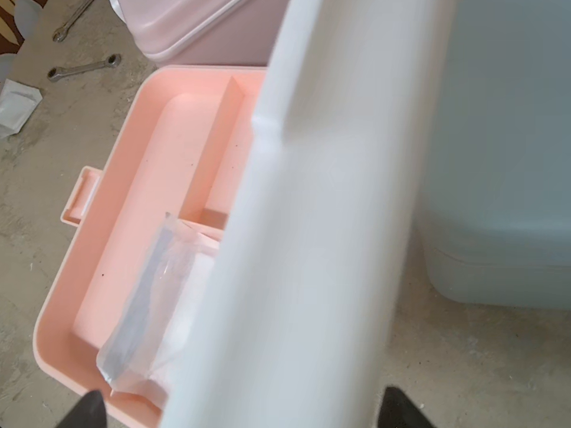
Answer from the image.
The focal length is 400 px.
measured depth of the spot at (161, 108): 310 millimetres.
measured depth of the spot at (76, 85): 542 millimetres.
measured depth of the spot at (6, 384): 410 millimetres.
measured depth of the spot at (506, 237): 172 millimetres.
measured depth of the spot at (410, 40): 65 millimetres.
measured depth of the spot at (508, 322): 296 millimetres.
